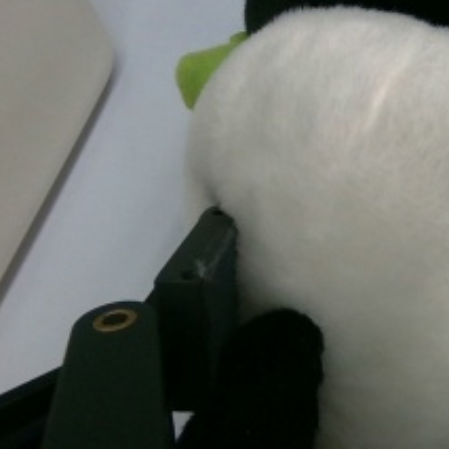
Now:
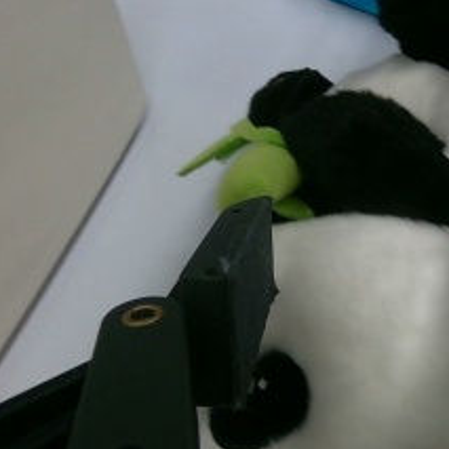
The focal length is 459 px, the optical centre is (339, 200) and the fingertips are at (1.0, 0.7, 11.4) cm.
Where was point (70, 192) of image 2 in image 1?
[30, 158]
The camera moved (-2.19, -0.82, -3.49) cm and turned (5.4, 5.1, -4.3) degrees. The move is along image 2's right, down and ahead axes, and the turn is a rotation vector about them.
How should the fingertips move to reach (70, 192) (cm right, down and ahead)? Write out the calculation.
Same point in image 1: (30, 158)
Lens distortion: small
With the camera's turn undone = (30, 158) rotated by (-5.4, -5.1, 4.3) degrees = (-28, 174)
Disparity in x = -28 - 70 = -98 px
Pixels from centre = -28 - 339 = -367 px
Depth = (focal length * move right - pixels from centre * move ahead) / disparity = (459 * (-2.19) - (-367) * (-3.49)) / (-98) = (-1005.21 - 1280.83) / (-98) = -2286.04 / (-98) = 23.3 cm
Right of the camera = (x - centre x) * depth / focal length = (70 - 339) * 23.3 / 459 = -13.7 cm
Down from the camera = (y - centre y) * depth / focal length = (192 - 200) * 23.3 / 459 = -0.4 cm
From the fingertips = (right, down, depth) - fingertips = (-13.7, -0.4, 23.3) - (1.0, 0.7, 11.4) = (-14.7, -1.1, 11.9) cm
Would the fingertips close on that exact spot? no
